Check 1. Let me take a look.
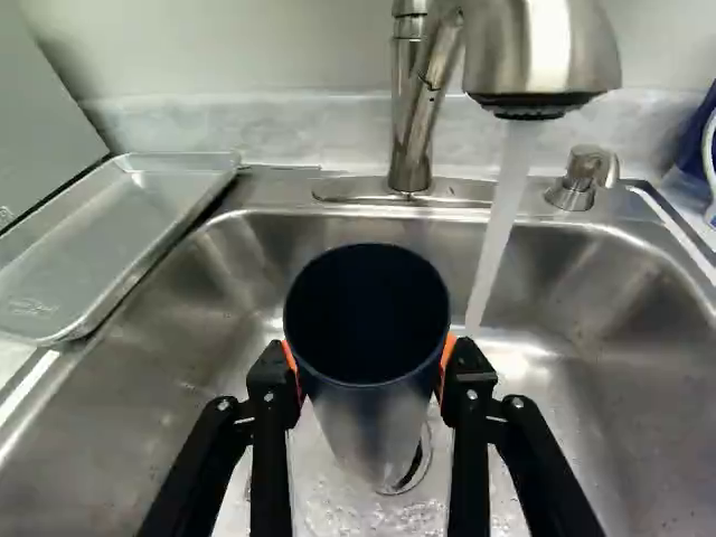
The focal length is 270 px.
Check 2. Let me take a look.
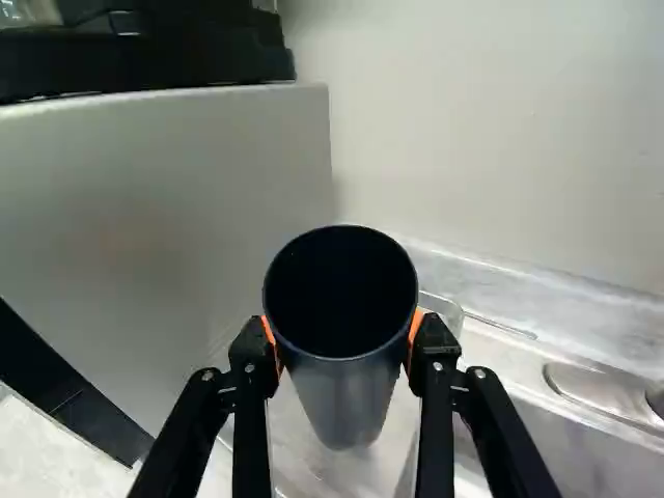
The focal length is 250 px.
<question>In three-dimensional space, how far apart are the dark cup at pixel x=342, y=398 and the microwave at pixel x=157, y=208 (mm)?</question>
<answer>Straight line: 186 mm.</answer>
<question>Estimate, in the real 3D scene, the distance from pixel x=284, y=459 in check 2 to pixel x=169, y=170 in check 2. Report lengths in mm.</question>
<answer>The distance is about 290 mm.</answer>
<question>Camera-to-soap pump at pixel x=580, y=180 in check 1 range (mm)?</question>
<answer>292 mm from the camera.</answer>
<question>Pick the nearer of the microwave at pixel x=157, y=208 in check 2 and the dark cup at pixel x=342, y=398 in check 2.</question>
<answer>The dark cup sits closer.</answer>
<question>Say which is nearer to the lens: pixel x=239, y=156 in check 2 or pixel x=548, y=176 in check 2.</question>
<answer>That's pixel x=239, y=156 in check 2.</answer>
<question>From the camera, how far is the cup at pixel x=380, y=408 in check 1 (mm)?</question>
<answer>Looks like 104 mm.</answer>
